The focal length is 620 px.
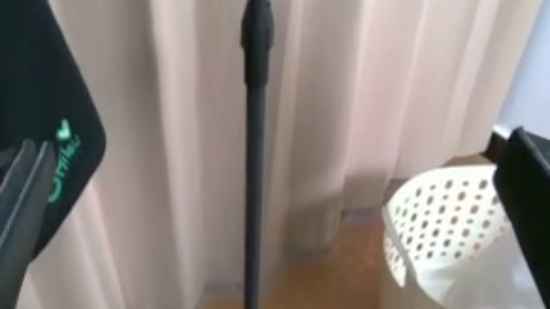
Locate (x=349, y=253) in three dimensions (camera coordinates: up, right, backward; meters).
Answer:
(-0.236, 0.173, -1.490)

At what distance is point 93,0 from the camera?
0.763 metres

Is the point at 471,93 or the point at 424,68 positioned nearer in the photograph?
the point at 424,68

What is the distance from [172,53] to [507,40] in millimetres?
928

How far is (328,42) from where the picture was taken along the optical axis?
1076mm

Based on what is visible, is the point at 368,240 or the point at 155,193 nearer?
the point at 155,193

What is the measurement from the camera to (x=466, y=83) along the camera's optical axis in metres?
1.498

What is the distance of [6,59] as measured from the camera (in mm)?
593

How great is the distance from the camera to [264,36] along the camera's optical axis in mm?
634

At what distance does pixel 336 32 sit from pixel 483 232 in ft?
1.858

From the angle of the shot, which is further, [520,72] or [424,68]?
[520,72]

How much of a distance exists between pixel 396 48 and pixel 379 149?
0.283 metres

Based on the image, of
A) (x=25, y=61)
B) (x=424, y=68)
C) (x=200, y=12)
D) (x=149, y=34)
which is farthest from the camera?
(x=424, y=68)

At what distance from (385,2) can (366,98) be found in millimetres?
221

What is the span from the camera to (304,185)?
1.311 meters

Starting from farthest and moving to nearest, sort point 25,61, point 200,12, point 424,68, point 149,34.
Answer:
point 424,68
point 200,12
point 149,34
point 25,61

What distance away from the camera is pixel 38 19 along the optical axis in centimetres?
63.4

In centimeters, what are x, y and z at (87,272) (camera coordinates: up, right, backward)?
(-18.7, -30.0, -95.8)

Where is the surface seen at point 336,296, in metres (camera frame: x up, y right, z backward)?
(-0.318, 0.132, -1.385)

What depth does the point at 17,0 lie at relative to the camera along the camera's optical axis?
1.960ft

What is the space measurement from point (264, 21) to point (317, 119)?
578 mm

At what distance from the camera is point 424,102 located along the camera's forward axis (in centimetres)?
143.7

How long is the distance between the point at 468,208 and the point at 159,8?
813mm
